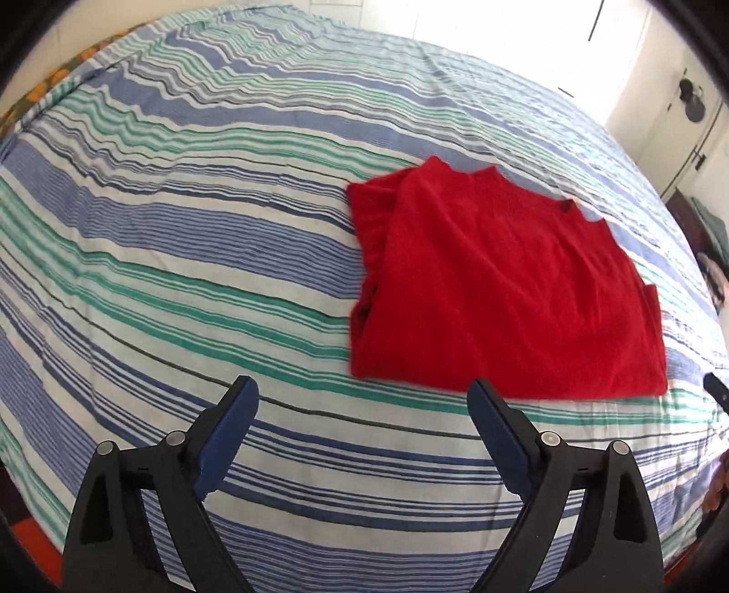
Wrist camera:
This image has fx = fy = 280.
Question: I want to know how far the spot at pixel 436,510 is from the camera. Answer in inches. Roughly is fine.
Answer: 5 in

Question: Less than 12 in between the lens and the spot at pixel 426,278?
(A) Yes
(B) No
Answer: (A)

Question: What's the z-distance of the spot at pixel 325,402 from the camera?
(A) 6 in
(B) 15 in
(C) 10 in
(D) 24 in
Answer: (A)

